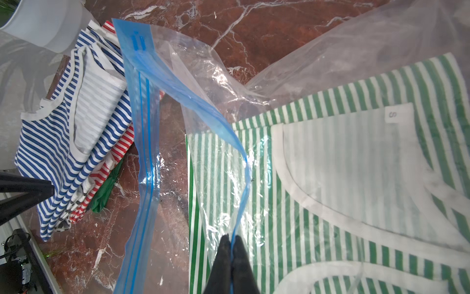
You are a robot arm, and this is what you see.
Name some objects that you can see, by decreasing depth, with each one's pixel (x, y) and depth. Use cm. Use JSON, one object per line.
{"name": "blue striped shirt", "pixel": [43, 152], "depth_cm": 29.3}
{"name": "dark green cloth", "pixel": [100, 199], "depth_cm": 29.3}
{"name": "green striped shirt", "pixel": [281, 237], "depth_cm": 18.5}

